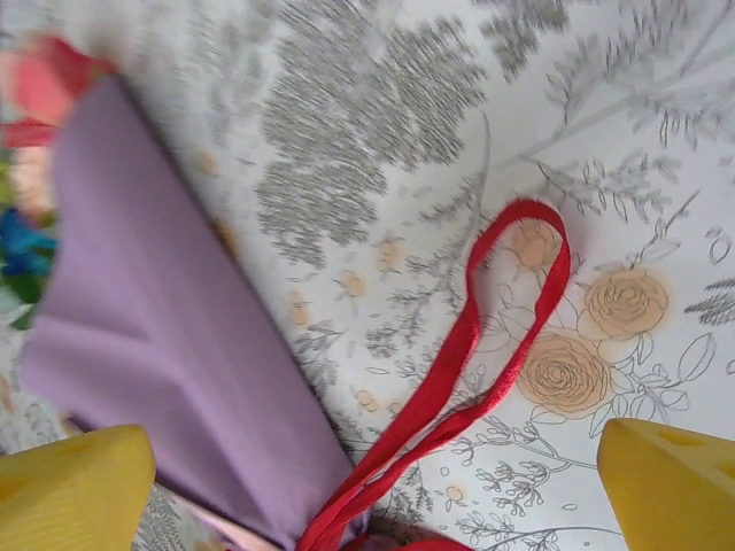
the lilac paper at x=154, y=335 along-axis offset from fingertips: 13.0 centimeters
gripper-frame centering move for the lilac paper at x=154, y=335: Left 11.4 centimeters; down 5.6 centimeters
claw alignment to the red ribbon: Left 0.7 centimeters; down 14.2 centimeters
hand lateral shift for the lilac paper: Left 11.4 centimeters
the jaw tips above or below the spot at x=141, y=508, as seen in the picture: Above
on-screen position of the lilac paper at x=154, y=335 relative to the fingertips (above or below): Above
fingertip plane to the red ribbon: 10.3 centimeters
